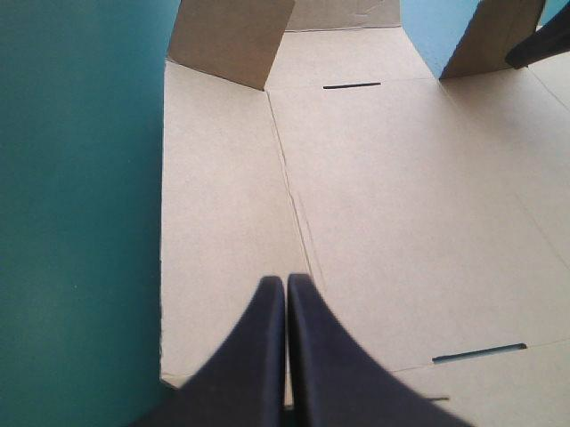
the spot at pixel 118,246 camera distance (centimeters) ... 31.3
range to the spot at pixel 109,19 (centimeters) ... 52.4
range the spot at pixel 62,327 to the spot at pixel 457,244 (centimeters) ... 27.1
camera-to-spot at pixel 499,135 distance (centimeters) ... 40.5
